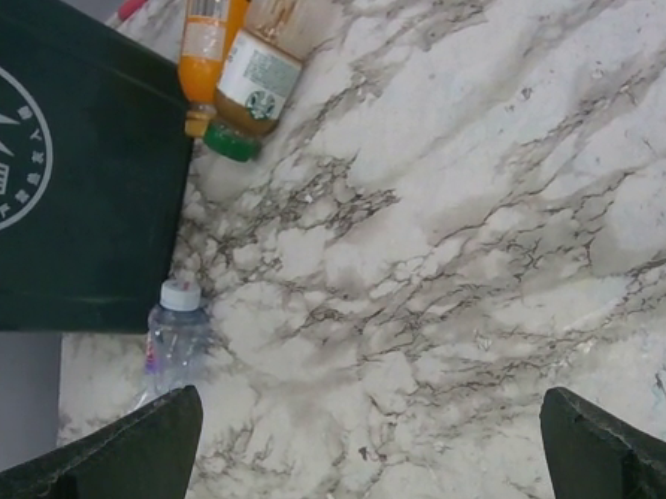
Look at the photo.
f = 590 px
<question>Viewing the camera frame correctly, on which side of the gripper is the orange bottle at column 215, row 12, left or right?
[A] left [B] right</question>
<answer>A</answer>
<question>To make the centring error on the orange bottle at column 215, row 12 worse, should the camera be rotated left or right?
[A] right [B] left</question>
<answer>A</answer>
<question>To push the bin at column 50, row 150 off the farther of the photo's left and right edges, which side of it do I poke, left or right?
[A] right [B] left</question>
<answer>B</answer>
